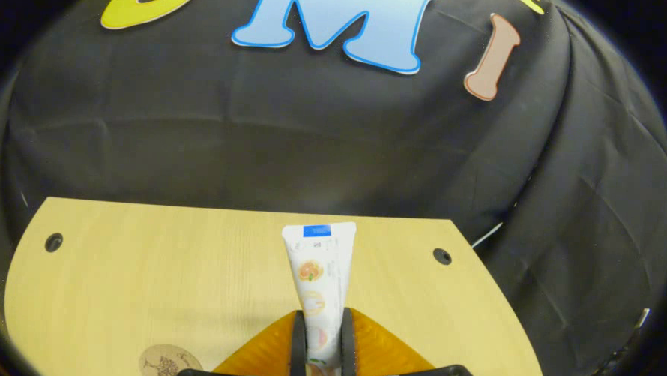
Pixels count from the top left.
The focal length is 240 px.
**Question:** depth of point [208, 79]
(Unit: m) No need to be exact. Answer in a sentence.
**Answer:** The estimated depth of point [208, 79] from the camera is 0.40 m.

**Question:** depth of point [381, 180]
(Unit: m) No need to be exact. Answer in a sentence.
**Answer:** The estimated depth of point [381, 180] from the camera is 0.64 m.

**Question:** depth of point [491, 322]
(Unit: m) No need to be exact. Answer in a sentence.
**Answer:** The estimated depth of point [491, 322] from the camera is 0.38 m.

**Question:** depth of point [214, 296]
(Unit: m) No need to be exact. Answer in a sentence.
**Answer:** The estimated depth of point [214, 296] from the camera is 0.32 m.

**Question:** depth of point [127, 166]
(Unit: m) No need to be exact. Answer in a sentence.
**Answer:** The estimated depth of point [127, 166] from the camera is 0.45 m.

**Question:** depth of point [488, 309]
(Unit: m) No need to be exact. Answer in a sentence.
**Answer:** The estimated depth of point [488, 309] from the camera is 0.42 m.

